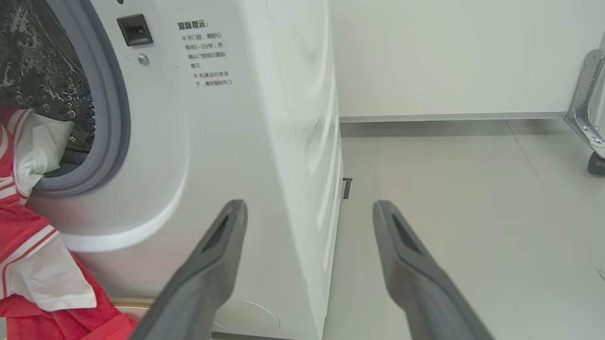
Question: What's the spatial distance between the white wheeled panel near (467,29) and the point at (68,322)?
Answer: 37.0 inches

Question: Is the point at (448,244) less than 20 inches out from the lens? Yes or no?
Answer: No

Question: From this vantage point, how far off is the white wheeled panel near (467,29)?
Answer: 29.9 inches

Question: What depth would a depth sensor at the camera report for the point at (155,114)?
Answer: 11.5 inches

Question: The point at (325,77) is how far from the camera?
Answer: 22.4 inches

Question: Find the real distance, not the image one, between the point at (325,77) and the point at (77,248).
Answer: 17.8 inches

